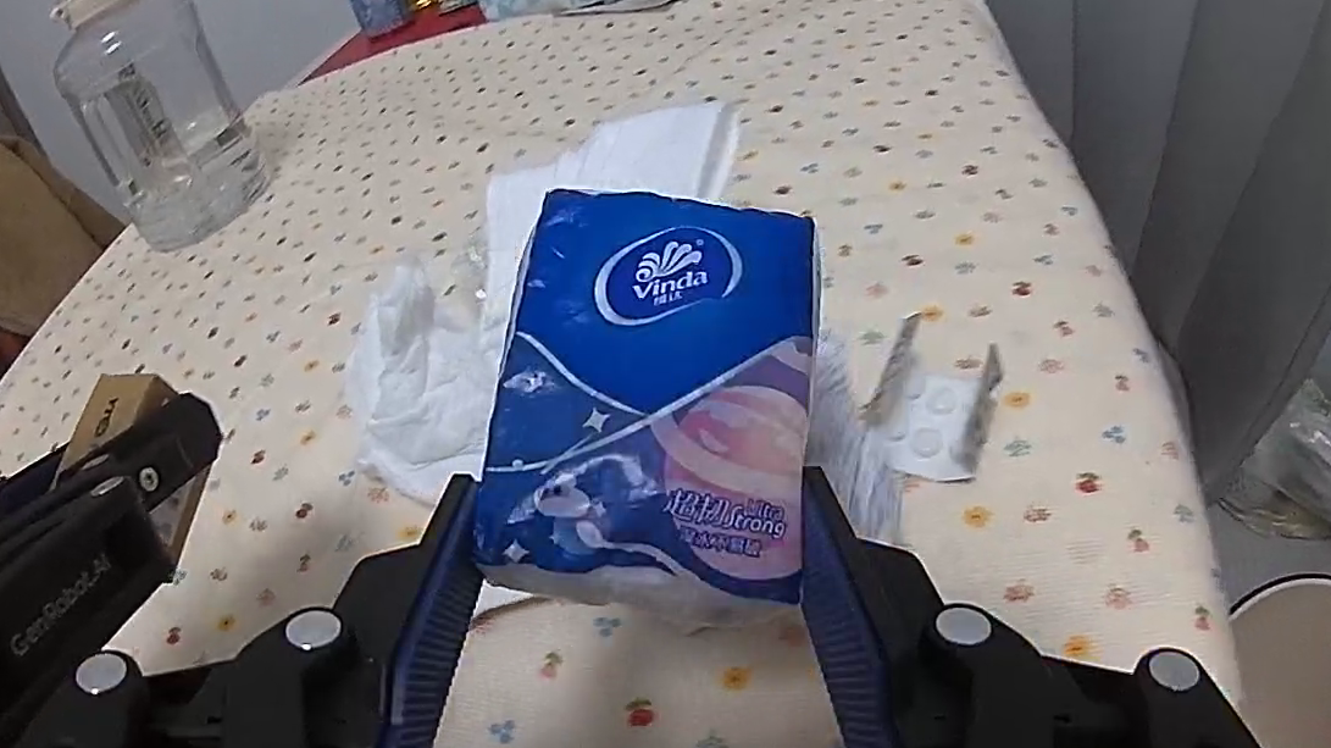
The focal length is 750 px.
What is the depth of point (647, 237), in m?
0.135
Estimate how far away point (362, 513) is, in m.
0.248
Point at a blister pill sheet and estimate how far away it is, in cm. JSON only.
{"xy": [938, 419], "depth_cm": 22.2}
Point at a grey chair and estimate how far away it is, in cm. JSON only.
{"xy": [1255, 65], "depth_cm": 40.2}
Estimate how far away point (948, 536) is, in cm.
18.9
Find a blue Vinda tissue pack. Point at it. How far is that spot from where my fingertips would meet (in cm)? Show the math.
Where the fingertips would meet: pixel (637, 499), depth ≈ 12.9 cm
Blue Vinda tissue pack: pixel (652, 409), depth ≈ 11.5 cm
Forward = object depth − fingertip depth = 11.5 − 12.9 = -1.4 cm
Right of the fingertips ≈ 0.2 cm
Down from the fingertips ≈ -1.9 cm
Distance = √(forward² + right² + down²) = √((-1.4)² + 0.2² + (-1.9)²) = 2.4 cm
